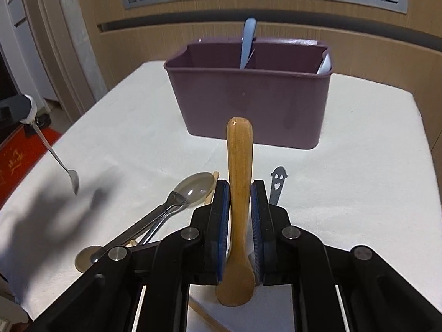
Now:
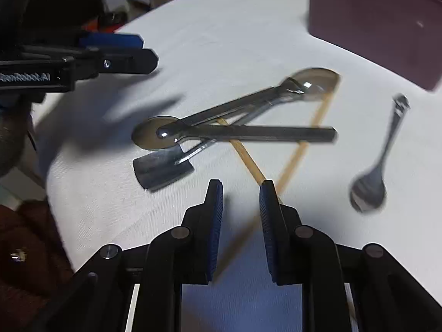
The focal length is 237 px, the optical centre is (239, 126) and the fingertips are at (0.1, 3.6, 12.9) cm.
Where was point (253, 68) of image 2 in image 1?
[146, 187]
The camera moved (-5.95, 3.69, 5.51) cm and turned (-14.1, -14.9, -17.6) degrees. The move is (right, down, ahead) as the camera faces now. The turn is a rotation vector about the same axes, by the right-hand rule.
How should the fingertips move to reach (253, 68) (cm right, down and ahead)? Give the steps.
Match in image 1: (146, 187)
Lens distortion: too large to triangulate
Depth by eye ~ 23.1 cm
Right of the camera ~ 1.3 cm
Down from the camera ~ -5.8 cm
Offset = (right, down, depth) - fingertips = (1.3, -5.8, 23.1) - (0.1, 3.6, 12.9) = (1.2, -9.4, 10.2) cm
Between the fingers? no
